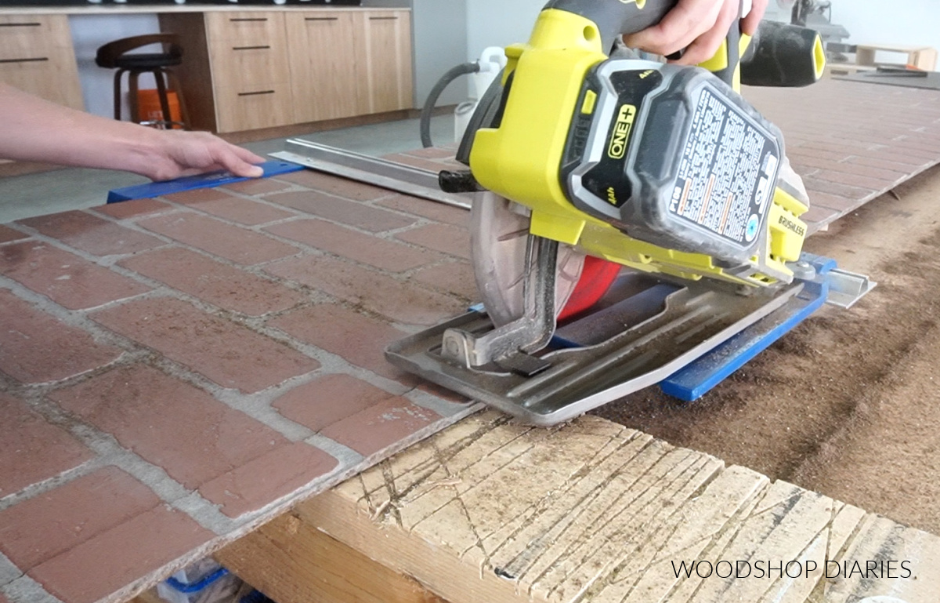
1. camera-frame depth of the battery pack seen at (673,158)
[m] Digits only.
0.572
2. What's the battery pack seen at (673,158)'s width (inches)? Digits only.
3.5
